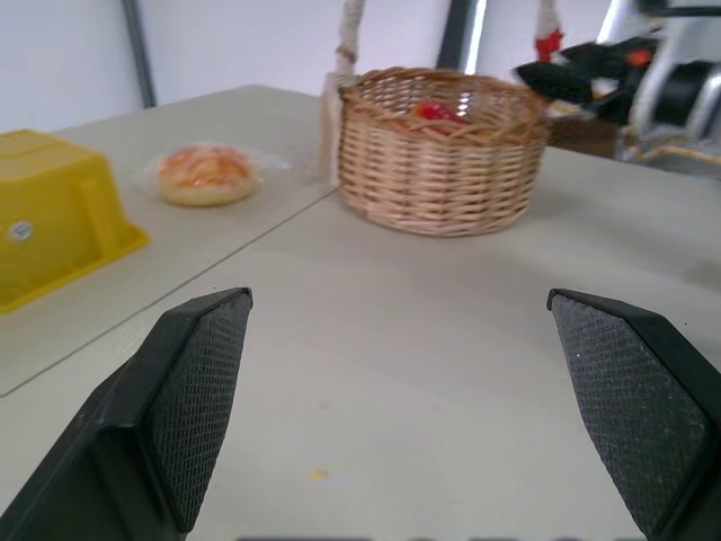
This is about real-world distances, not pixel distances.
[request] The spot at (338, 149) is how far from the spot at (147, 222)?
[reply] 197 mm.
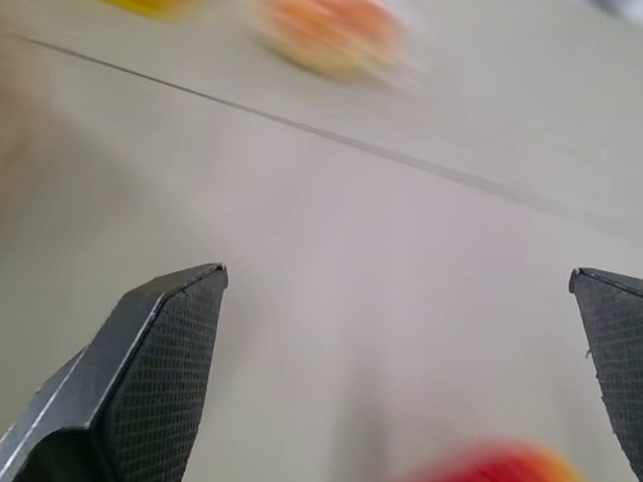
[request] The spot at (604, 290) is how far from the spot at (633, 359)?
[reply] 15 mm.
